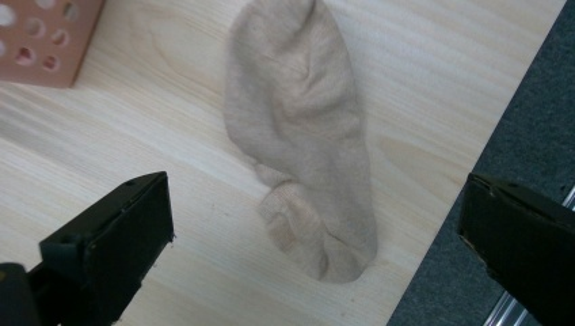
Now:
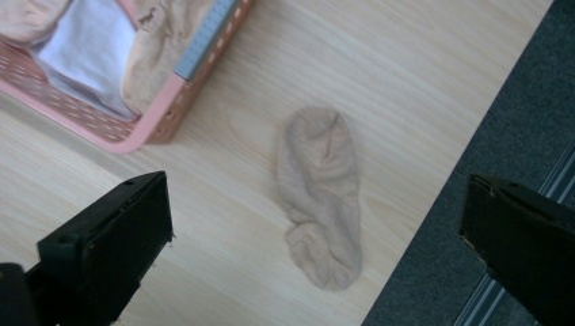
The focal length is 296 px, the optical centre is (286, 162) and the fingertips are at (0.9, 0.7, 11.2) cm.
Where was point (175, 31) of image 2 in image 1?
out of view
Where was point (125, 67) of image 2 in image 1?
out of view
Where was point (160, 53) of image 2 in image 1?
out of view
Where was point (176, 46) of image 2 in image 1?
out of view
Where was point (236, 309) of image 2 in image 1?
[201, 313]
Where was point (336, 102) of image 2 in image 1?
out of view
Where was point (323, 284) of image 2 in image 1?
[319, 274]
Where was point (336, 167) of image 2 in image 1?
[324, 92]
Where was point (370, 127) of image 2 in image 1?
[377, 22]
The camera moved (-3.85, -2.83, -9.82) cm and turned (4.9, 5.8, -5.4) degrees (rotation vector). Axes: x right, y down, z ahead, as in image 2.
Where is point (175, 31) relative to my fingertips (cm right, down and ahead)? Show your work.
In image 1: out of view, so can't triangulate
Depth by eye ~ 25.3 cm
Right of the camera ~ -9.6 cm
Down from the camera ~ -11.3 cm
Offset = (right, down, depth) - fingertips = (-9.6, -11.3, 25.3) - (0.9, 0.7, 11.2) = (-10.5, -12.0, 14.1) cm
Would the fingertips close on that exact spot? no
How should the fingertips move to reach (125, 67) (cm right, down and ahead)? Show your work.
In image 1: out of view, so can't triangulate
Depth by eye ~ 26.2 cm
Right of the camera ~ -14.4 cm
Down from the camera ~ -8.5 cm
Offset = (right, down, depth) - fingertips = (-14.4, -8.5, 26.2) - (0.9, 0.7, 11.2) = (-15.3, -9.2, 15.0) cm
Would the fingertips close on that exact spot? no
